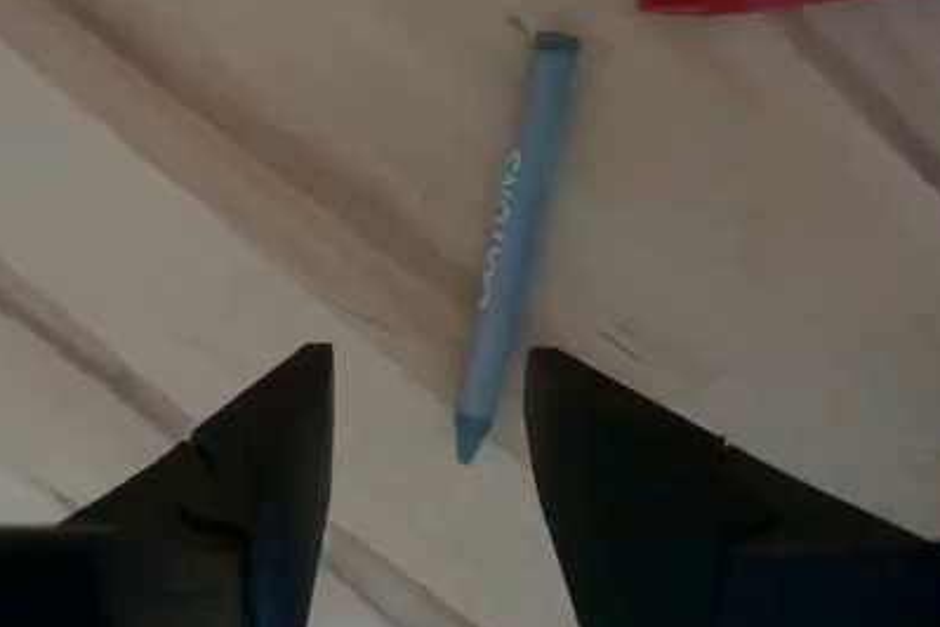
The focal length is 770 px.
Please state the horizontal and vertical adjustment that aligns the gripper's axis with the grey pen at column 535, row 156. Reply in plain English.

1.9 cm to the right and 2.5 cm up in the end effector's frame.

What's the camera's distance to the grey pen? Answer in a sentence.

The grey pen sits about 13.8 cm away.

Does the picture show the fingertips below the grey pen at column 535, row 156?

Yes.

